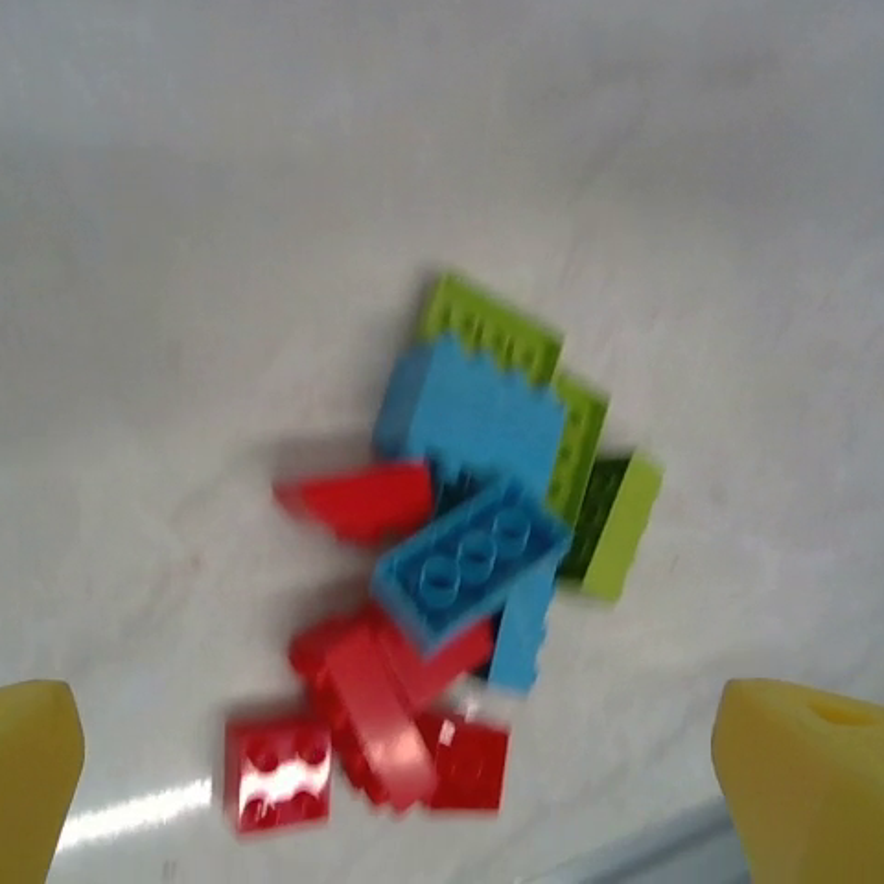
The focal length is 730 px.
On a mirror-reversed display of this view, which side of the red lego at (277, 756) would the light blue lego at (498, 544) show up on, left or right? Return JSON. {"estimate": "left"}
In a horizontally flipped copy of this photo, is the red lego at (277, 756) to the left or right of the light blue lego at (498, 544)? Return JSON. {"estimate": "right"}
